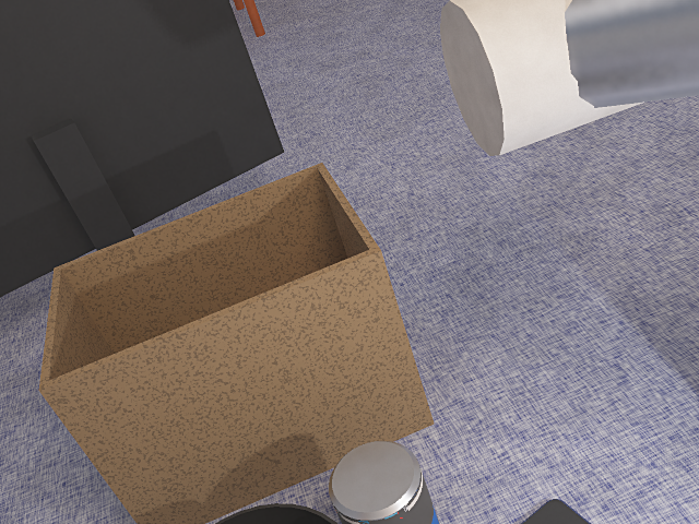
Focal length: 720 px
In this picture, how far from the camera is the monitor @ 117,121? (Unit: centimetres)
97.4
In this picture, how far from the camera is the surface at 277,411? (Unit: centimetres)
66.1
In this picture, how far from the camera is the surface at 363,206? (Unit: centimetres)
111.4
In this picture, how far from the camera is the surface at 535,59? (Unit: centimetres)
44.1
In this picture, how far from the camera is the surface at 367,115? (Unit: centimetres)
139.0
